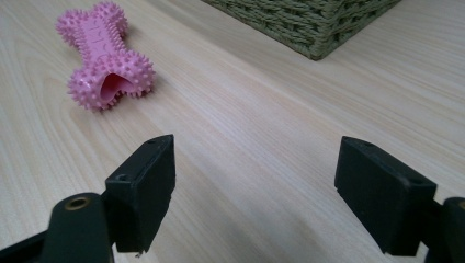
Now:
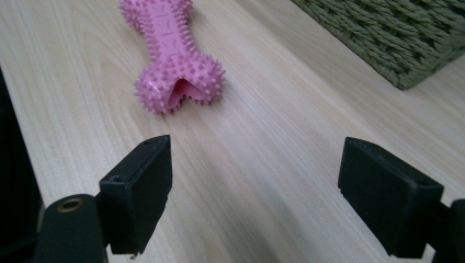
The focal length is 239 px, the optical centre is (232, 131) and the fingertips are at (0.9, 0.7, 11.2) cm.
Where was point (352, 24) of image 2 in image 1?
[264, 14]
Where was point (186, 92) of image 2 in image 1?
[121, 88]
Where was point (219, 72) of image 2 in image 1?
[146, 64]
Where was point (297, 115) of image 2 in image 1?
[225, 93]
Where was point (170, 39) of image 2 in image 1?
[100, 44]
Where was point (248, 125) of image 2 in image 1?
[181, 108]
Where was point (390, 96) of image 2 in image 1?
[307, 67]
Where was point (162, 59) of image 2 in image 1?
[93, 60]
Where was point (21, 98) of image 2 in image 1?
out of view
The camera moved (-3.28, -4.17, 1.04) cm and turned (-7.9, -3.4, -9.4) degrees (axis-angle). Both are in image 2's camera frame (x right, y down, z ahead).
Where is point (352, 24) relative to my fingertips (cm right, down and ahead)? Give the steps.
Same point in image 1: (264, 14)
Lens distortion: small
Corrected for the turn = (264, 14) rotated by (7.9, 3.4, 9.4) degrees = (305, -23)
Parallax in x = 305 - 352 = -47 px
Pixels from centre = 305 - 232 = 73 px
Depth = (focal length * move right - pixels from centre * move ahead) / parallax = (239 * (-3.28) - 73 * 1.04) / (-47) = (-783.92 - 75.92) / (-47) = -859.84 / (-47) = 18.3 cm
Right of the camera ~ 9.3 cm
Down from the camera ~ -8.3 cm
From the fingertips = (right, down, depth) - fingertips = (9.3, -8.3, 18.3) - (0.9, 0.7, 11.2) = (8.4, -9.0, 7.1) cm
Between the fingers? no
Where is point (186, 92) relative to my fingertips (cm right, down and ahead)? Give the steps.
Same point in image 1: (121, 88)
Lens distortion: small
Corrected for the turn = (121, 88) rotated by (7.9, 3.4, 9.4) degrees = (145, 38)
Parallax in y = 38 - 92 = -54 px
Pixels from centre = 38 - 131 = -93 px
Depth = (focal length * move down - pixels from centre * move ahead) / parallax = (239 * (-4.17) - (-93) * 1.04) / (-54) = (-996.63 - (-96.72)) / (-54) = -899.91 / (-54) = 16.7 cm
Right of the camera = (x - centre x) * depth / focal length = (186 - 232) * 16.7 / 239 = -3.2 cm
Down from the camera = (y - centre y) * depth / focal length = (92 - 131) * 16.7 / 239 = -2.7 cm
From the fingertips = (right, down, depth) - fingertips = (-3.2, -2.7, 16.7) - (0.9, 0.7, 11.2) = (-4.1, -3.4, 5.5) cm
Between the fingers? no
